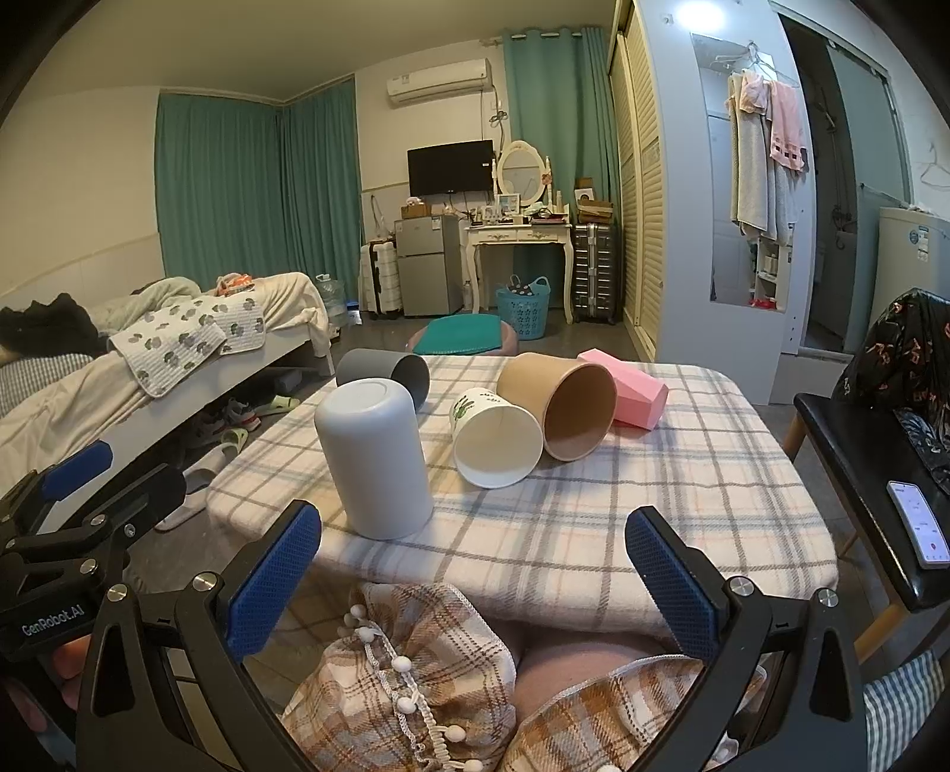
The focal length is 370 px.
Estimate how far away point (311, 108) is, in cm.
254.2
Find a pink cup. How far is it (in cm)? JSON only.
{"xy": [629, 389], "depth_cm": 33.3}
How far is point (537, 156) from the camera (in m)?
2.31
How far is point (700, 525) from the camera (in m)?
0.23
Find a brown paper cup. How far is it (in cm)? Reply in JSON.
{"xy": [564, 404], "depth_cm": 35.2}
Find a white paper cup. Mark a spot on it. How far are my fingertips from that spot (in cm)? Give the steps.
Where the fingertips would meet: at (478, 501), depth: about 12.9 cm
White paper cup: at (496, 437), depth: about 28.5 cm
Forward = object depth - fingertip depth = 28.5 - 12.9 = 15.6 cm
Right of the fingertips: about 1.5 cm
Down from the fingertips: about -0.7 cm
Total distance = sqrt(forward^2 + right^2 + down^2) = sqrt(15.6^2 + 1.5^2 + (-0.7)^2) = 15.7 cm
